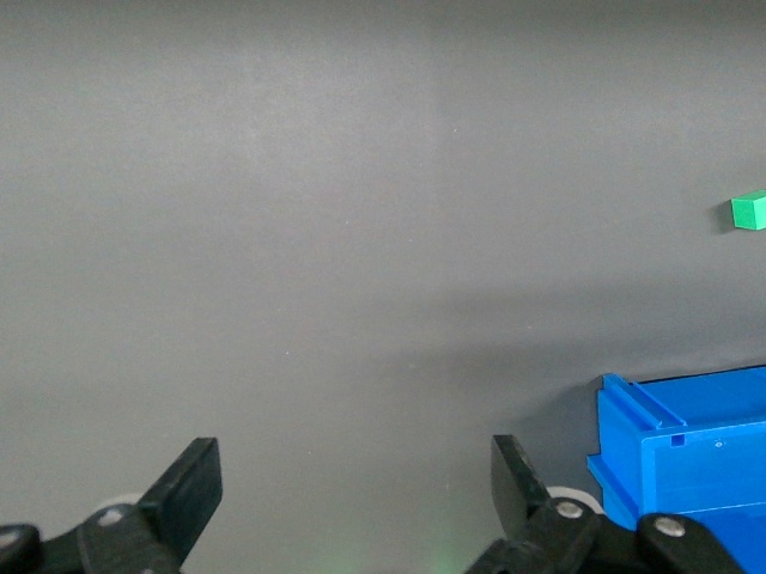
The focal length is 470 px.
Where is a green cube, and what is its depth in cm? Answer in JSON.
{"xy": [748, 208], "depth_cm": 52.7}
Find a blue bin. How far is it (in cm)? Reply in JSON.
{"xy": [682, 439], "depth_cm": 45.4}
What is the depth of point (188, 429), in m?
0.622
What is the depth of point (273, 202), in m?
0.554
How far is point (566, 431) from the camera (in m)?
0.616
